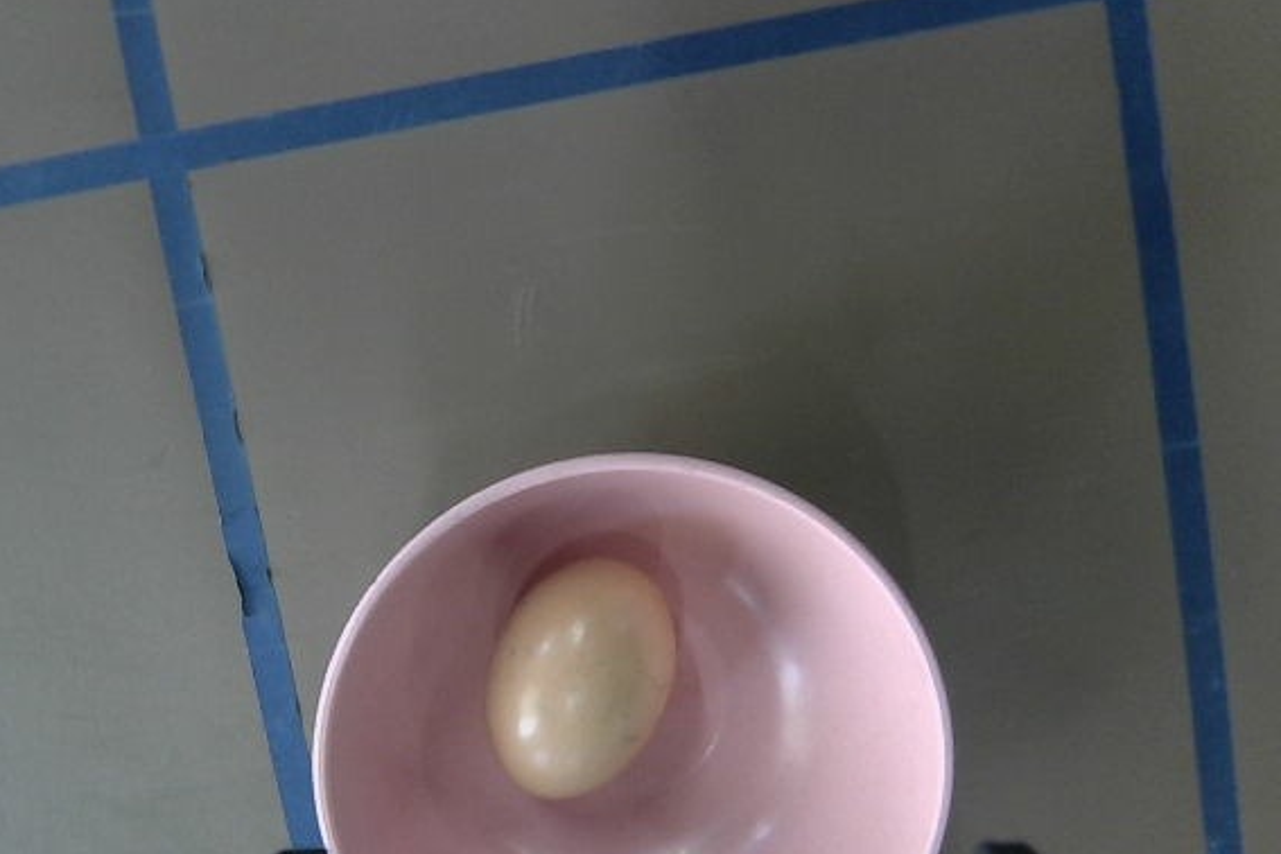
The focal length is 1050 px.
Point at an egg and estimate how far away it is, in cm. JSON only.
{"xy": [581, 683], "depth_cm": 24.2}
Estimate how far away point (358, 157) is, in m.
0.258
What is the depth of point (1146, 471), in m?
0.265
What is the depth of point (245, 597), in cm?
27.1
